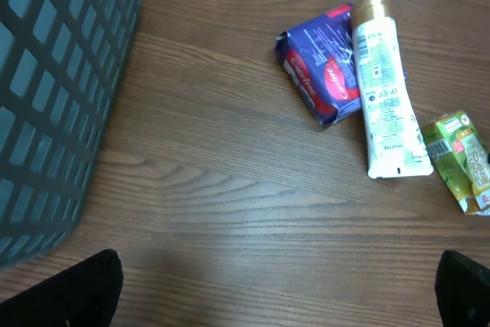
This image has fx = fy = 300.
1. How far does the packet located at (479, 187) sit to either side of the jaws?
Right by 25.1cm
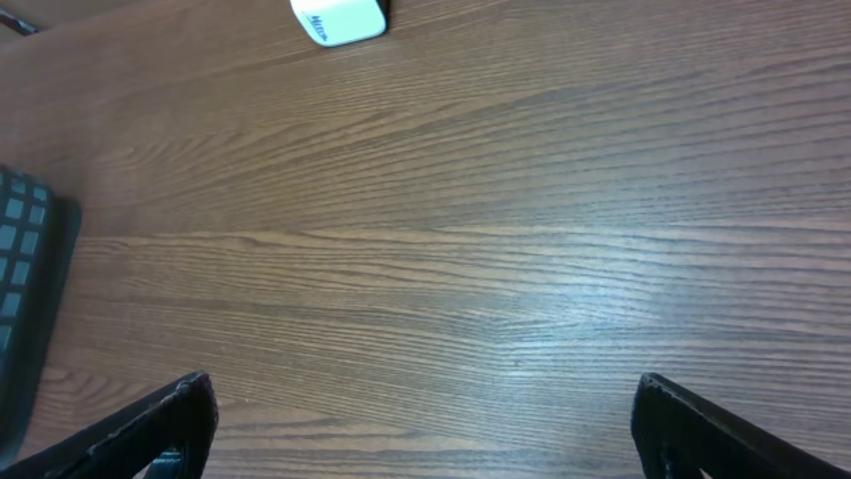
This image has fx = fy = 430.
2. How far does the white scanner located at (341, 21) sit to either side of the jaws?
Left by 8.5cm
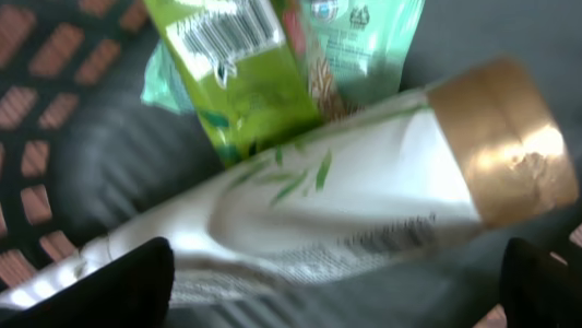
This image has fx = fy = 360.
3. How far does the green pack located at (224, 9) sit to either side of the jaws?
Left by 3.4cm
